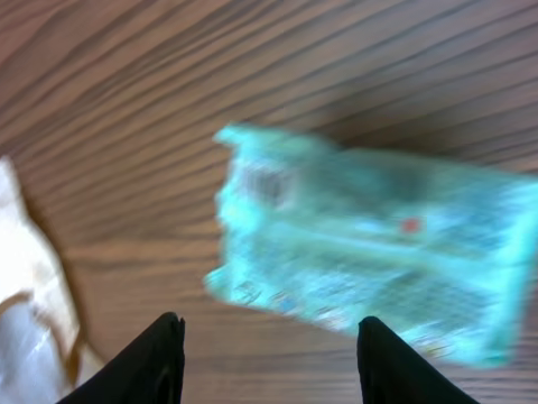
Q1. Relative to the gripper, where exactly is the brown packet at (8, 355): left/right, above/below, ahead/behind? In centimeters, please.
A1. Shift 16.2 cm to the left, 10.2 cm down and 8.4 cm forward.

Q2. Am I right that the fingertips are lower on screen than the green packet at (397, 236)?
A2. Yes.

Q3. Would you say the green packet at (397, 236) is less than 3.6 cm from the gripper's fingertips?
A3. No

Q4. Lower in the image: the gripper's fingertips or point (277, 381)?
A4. In the image, point (277, 381) appears lower than the gripper's fingertips.

